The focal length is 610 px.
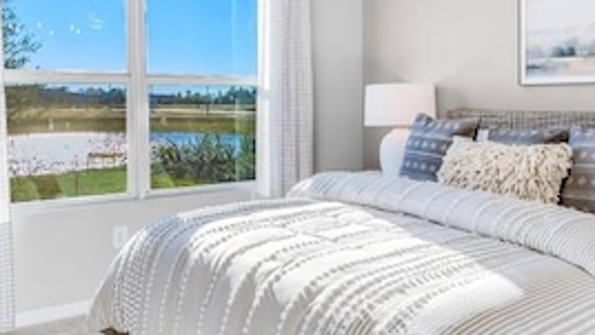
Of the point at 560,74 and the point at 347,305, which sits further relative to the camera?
the point at 560,74

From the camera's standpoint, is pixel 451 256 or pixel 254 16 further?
pixel 254 16

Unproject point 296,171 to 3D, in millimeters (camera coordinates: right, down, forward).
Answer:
(26, 23, 4533)

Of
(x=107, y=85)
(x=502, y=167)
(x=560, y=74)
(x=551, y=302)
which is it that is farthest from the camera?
(x=107, y=85)

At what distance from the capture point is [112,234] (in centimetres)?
413

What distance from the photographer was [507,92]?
12.1ft

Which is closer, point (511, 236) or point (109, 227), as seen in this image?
point (511, 236)

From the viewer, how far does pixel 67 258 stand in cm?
401

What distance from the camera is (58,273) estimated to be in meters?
3.99

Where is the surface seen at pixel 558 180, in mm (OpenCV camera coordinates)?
(1156, 65, 2549)

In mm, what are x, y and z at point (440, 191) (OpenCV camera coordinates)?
(612, 104, 2527)

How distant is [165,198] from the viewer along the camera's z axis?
428 cm

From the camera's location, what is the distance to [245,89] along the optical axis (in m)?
4.53

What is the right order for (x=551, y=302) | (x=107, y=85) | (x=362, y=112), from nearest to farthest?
(x=551, y=302) → (x=107, y=85) → (x=362, y=112)

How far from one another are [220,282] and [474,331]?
914mm

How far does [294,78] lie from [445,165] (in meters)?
1.73

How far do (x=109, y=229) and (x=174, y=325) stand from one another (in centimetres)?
199

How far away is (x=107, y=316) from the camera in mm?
2827

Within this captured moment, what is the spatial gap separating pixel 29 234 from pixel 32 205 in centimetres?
17

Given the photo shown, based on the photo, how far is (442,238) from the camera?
2.16 m

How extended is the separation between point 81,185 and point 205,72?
1.04 metres

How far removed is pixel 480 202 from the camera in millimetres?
2290

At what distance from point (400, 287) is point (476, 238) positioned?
0.60 m
